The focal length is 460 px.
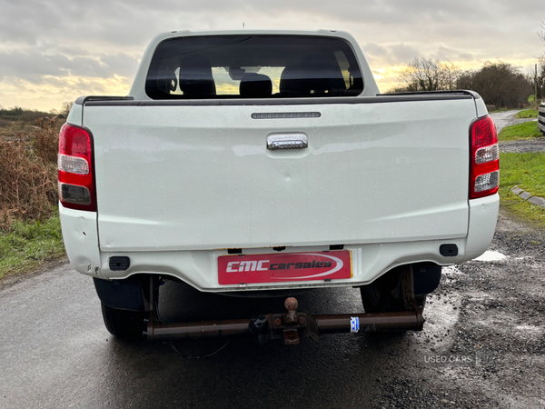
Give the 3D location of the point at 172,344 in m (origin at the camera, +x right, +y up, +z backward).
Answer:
(-0.74, -1.03, -3.35)

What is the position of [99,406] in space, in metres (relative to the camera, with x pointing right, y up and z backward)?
(-0.98, -1.14, -2.58)

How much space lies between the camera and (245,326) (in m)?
2.48

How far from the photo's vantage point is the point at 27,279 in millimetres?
5207

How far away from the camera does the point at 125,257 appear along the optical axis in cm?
239

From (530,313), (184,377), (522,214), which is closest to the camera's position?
(184,377)

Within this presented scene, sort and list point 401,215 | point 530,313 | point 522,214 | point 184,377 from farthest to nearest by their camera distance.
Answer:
point 522,214 → point 530,313 → point 184,377 → point 401,215

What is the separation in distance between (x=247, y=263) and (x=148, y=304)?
755 mm

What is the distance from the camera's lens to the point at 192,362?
3.08 metres

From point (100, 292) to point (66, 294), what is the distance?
2.16 m

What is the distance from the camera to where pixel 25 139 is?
8.92 metres

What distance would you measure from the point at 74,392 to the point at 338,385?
62.3 inches

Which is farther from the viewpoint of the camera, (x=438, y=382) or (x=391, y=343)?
(x=391, y=343)

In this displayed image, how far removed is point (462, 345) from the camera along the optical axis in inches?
125

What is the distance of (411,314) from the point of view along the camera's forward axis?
8.59 ft

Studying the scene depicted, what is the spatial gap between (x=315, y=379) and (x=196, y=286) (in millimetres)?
988

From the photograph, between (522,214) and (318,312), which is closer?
(318,312)

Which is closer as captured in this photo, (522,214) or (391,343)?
(391,343)

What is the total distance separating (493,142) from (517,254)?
342cm

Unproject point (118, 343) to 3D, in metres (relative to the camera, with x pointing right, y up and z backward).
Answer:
(-1.14, -1.03, -3.39)

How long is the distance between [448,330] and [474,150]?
5.26 feet

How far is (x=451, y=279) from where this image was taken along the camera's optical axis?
457cm

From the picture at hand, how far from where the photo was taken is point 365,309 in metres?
3.67
